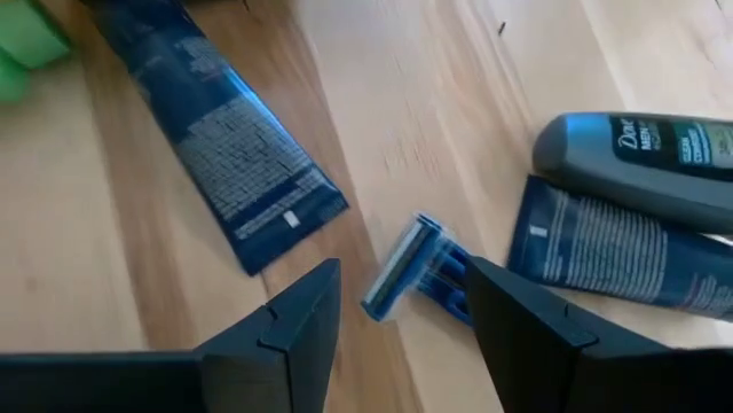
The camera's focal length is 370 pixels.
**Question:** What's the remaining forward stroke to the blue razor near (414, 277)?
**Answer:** Approx. 0.021 m

